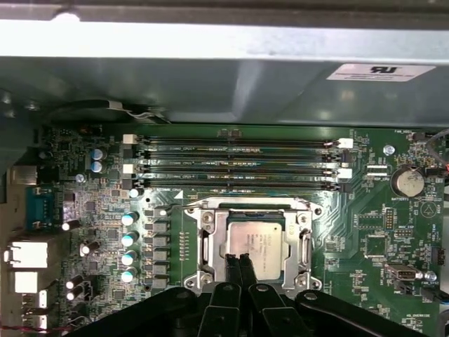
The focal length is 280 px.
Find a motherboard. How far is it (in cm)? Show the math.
Pixel: (139, 207)
Edge pixels: (26, 228), (441, 231)
Span in pixels = sqrt((441 - 26)**2 + (231 - 228)**2) = 415 px
Physical span ~ 31.0 cm
Distance = focal length * physical span / span in pixels = 280 * 31.0 / 415 = 20.9 cm
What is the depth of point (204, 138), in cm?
20.6
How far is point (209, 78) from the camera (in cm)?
12.2
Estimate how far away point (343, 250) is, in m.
0.211
